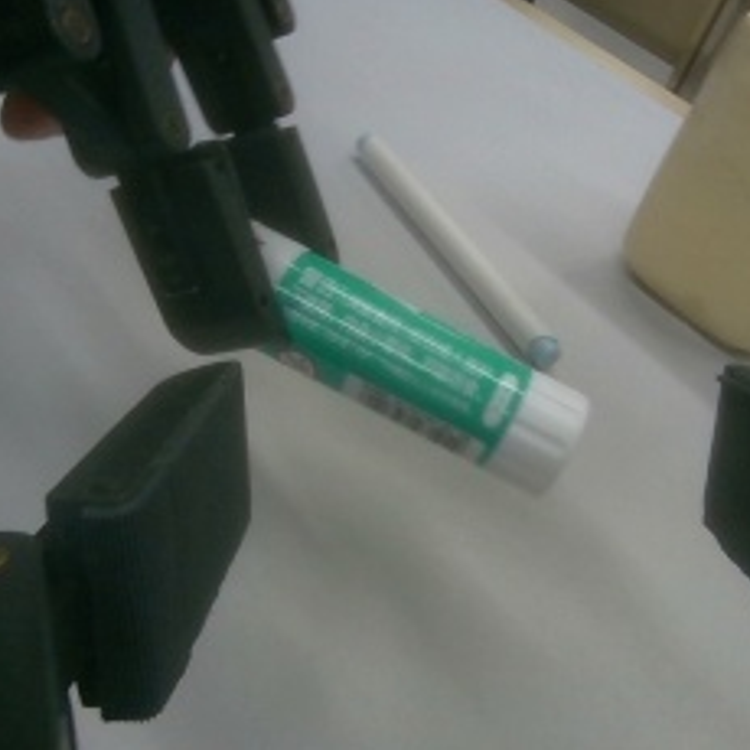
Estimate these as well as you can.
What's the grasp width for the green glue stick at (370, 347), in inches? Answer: 0.9 inches
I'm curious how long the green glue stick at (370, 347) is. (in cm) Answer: 6.9 centimeters
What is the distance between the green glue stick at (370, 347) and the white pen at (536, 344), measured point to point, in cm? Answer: 11.7 centimeters
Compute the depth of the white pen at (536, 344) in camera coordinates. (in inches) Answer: 9.9 inches
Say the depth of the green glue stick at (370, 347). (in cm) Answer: 14.8 centimeters
